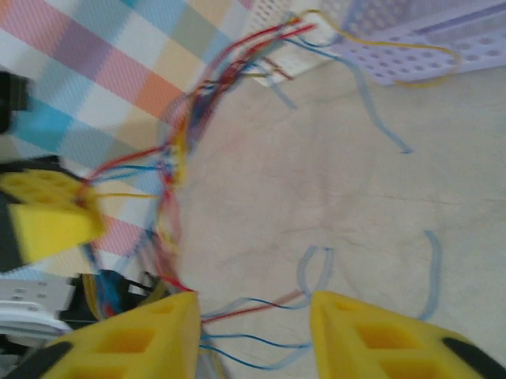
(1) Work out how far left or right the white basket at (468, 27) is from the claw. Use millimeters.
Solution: 156 mm to the right
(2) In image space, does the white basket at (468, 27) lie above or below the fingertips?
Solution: above
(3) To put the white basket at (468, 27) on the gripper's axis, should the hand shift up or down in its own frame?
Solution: up
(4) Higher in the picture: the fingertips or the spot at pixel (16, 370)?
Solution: the fingertips
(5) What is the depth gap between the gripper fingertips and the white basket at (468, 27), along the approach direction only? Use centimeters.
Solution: 18.5 cm
